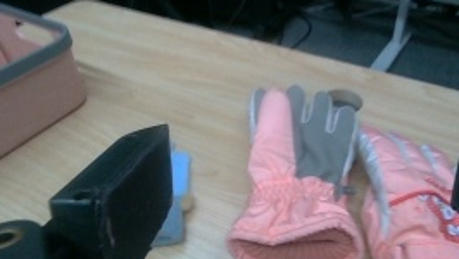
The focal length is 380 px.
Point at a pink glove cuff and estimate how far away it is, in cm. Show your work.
Pixel: (295, 239)
Edge pixels: (233, 227), (356, 227)
Span in pixels = 356 - 233 = 123 px
Actual span ≈ 8.6 cm
Depth = focal length * actual span / span in pixels = 380 * 8.6 / 123 = 26.6 cm
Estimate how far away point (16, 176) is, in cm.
36.3
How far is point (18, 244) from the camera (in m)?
0.057
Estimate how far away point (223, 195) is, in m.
0.343
